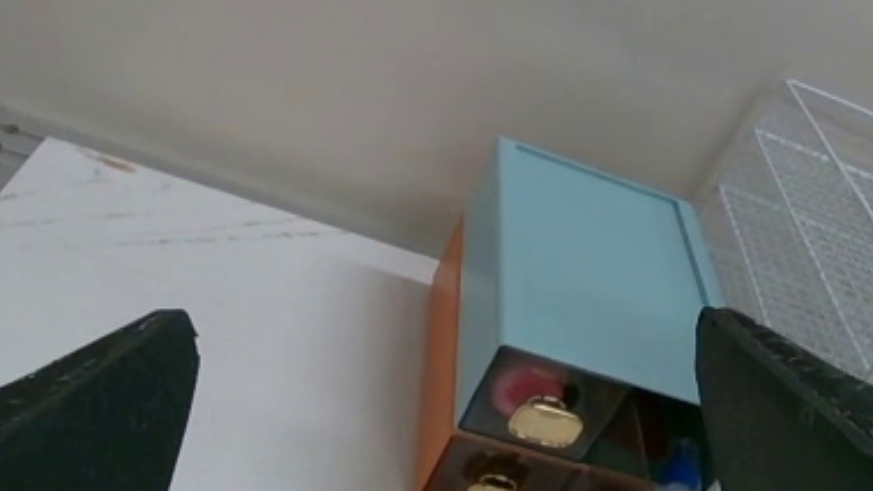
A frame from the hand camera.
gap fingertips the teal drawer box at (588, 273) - 421 mm.
